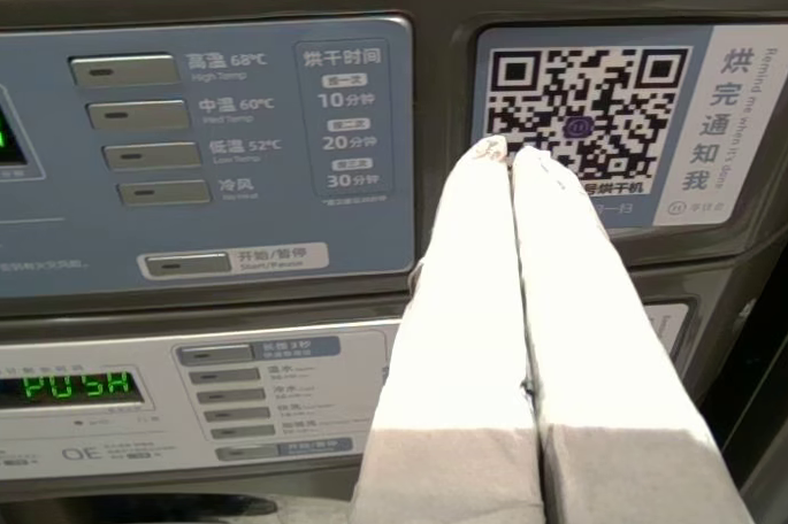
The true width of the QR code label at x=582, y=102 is ten centimetres.
